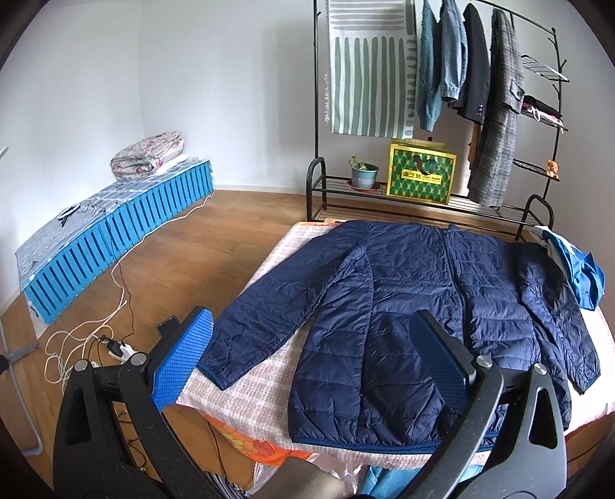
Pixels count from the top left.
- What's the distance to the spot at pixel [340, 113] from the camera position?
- Maybe 1.055 m.
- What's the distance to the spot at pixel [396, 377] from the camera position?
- Maybe 0.300 m.
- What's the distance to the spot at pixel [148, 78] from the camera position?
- Maybe 1.588 m.
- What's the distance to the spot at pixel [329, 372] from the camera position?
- Maybe 0.339 m.
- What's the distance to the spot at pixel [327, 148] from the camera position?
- Maybe 1.543 m.
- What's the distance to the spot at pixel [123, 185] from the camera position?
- Maybe 1.555 m.
